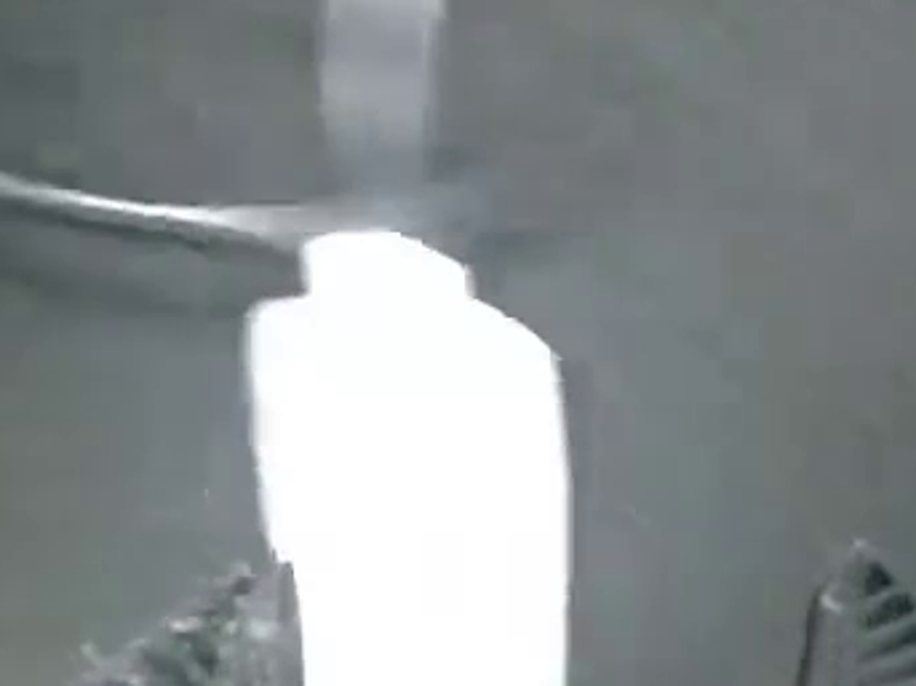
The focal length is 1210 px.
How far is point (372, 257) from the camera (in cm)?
15.1
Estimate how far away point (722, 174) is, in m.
0.157
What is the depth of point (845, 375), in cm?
16.6
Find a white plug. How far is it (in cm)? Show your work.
Location: (407, 412)
Edge pixels: (263, 497), (567, 475)
Size in pixels = √((567 − 263)² + (497 − 475)²) = 305 px
Real size ≈ 4.0 cm
Depth = focal length × real size ÷ size in pixels = 1210 × 4.0 ÷ 305 = 15.9 cm
